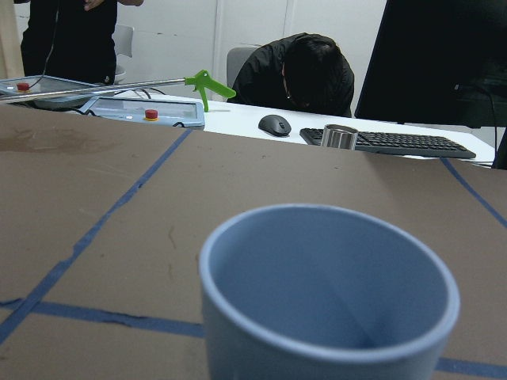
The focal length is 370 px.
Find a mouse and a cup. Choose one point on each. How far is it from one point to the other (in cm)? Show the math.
Mouse: at (273, 124), depth ≈ 97.5 cm
Cup: at (337, 136), depth ≈ 60.7 cm
Gap in the image plane ≈ 12.0 cm
Depth gap = 97.5 - 60.7 = 36.8 cm
Total distance = sqrt(gap in the image plane^2 + depth gap^2) = sqrt(12.0^2 + 36.8^2) = 38.7 cm
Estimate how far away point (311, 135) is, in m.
0.943
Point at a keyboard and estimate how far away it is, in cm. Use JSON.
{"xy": [402, 144], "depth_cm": 94.5}
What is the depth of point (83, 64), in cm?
153.9
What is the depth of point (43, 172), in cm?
39.4
